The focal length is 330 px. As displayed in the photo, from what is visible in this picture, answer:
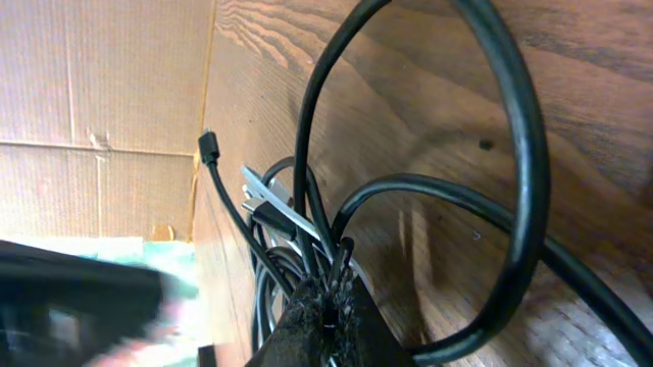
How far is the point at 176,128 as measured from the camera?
26.31 inches

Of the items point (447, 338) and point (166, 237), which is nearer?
point (447, 338)

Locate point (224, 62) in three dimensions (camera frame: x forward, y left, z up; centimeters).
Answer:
(47.7, 14.2, 17.3)

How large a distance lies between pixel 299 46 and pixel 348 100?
83mm

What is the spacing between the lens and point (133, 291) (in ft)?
0.335

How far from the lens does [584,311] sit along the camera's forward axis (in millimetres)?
67

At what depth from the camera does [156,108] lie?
0.637 meters

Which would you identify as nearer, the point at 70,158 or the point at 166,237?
the point at 70,158

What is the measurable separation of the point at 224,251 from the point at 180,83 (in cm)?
38.6

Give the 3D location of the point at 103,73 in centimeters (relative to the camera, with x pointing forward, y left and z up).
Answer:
(57.8, 38.7, 19.1)

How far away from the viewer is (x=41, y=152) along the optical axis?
597 millimetres

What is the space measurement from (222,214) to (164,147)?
33.7 cm

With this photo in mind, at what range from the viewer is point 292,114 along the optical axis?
0.733 ft

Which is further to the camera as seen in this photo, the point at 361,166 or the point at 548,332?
the point at 361,166

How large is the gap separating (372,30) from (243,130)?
0.234 metres

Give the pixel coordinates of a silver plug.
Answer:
(267, 194)

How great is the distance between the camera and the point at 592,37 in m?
0.068

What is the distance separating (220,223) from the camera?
439 mm
